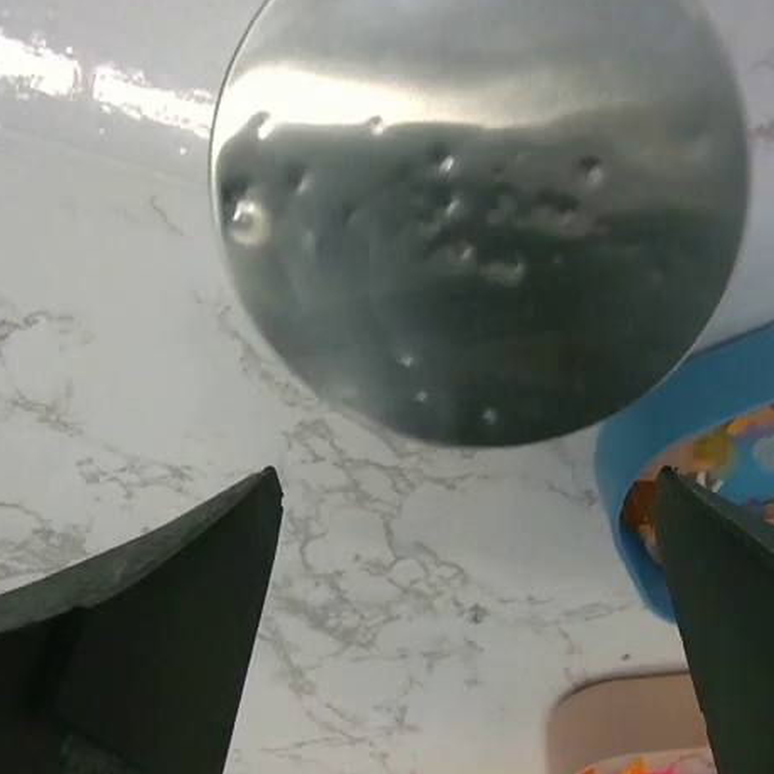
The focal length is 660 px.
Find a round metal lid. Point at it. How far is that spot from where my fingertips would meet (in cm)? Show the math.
Where the fingertips would meet: at (466, 491), depth ≈ 14.9 cm
Round metal lid: at (483, 191), depth ≈ 9.9 cm
Ahead = object depth - fingertip depth = 9.9 - 14.9 = -5.0 cm
Right of the fingertips ≈ 0.3 cm
Down from the fingertips ≈ -5.2 cm
Distance = √(ahead² + right² + down²) = √((-5.0)² + 0.3² + (-5.2)²) = 7.2 cm
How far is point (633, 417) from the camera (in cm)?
22.7
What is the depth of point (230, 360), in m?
0.23
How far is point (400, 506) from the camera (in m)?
0.27
